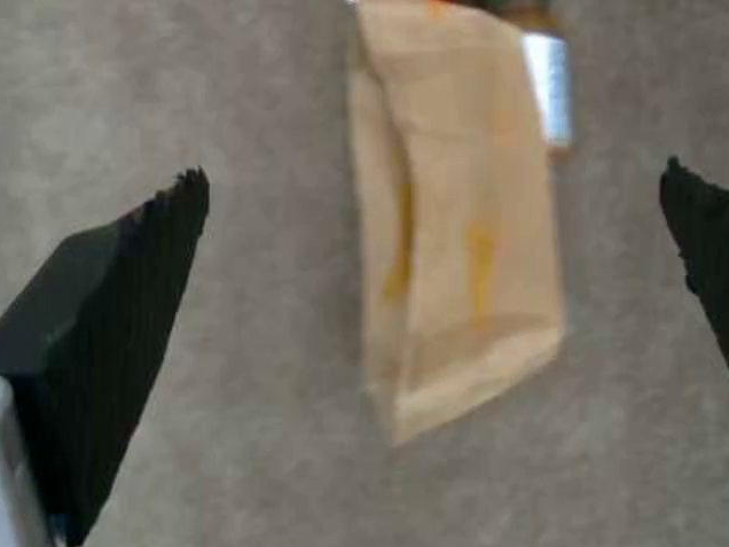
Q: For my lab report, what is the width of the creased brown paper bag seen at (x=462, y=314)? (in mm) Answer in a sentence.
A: Side to side, the width of the creased brown paper bag seen at (x=462, y=314) is about 115 millimetres.
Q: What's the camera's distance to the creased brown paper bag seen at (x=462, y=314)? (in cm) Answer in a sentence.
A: The creased brown paper bag seen at (x=462, y=314) appears at a camera distance of 29.2 centimetres.
